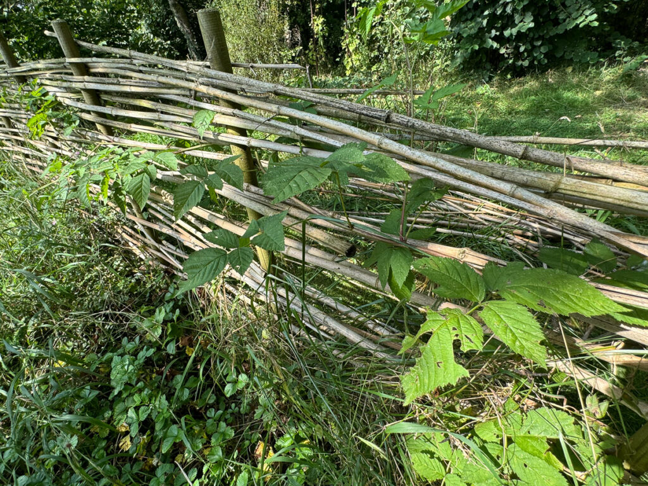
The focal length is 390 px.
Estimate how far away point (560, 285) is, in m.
0.701
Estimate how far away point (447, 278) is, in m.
0.780
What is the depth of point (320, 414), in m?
1.062
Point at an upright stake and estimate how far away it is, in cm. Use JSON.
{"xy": [225, 66], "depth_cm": 120.6}
